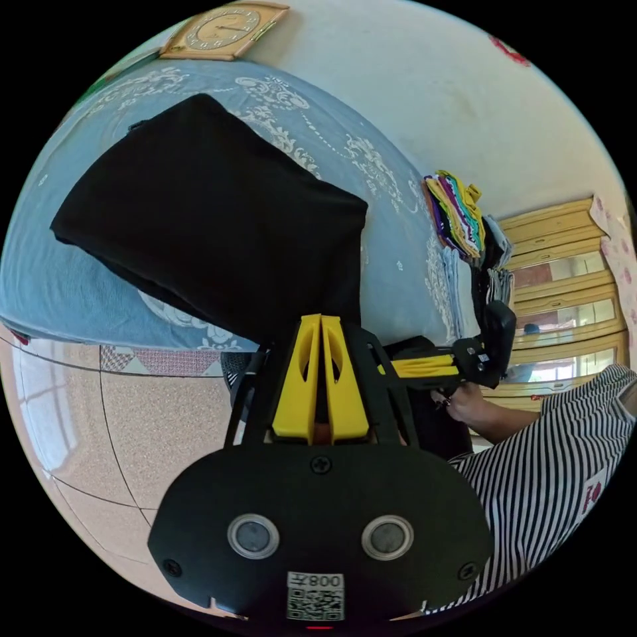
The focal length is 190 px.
The distance between the lens and the spot at 440,306 is 54 centimetres.
In the comparison between the spot at 284,421 and the spot at 291,188, the closer to the camera is the spot at 284,421.
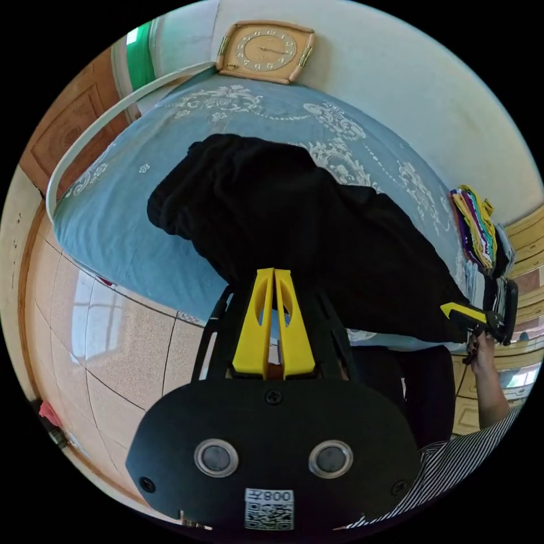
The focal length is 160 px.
The distance between the lens and the spot at 138,232 is 18 centimetres.
In the comparison between the spot at 302,179 and the spot at 408,198, the closer to the camera is the spot at 302,179.
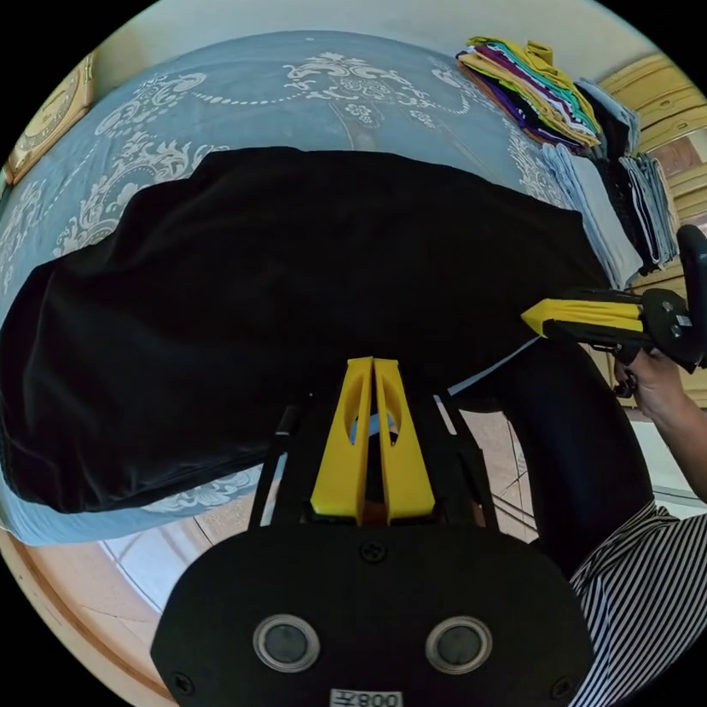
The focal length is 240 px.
The distance between the lens and the spot at 257,426 is 16 centimetres.
In the comparison between the spot at 428,505 and the spot at 223,458, the closer to the camera is the spot at 428,505.
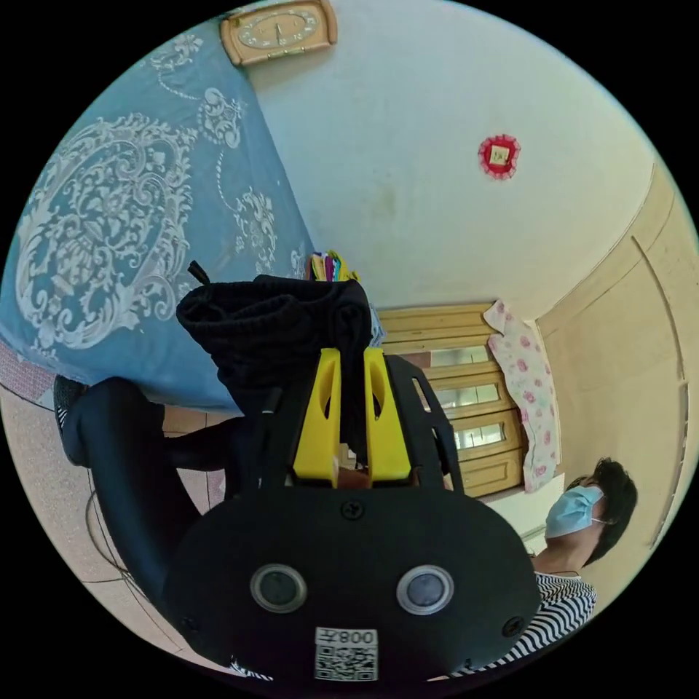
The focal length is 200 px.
The distance between the lens and the spot at 403,468 is 6 centimetres.
In the comparison between the spot at 530,378 and the spot at 279,178, the closer to the camera is the spot at 279,178.
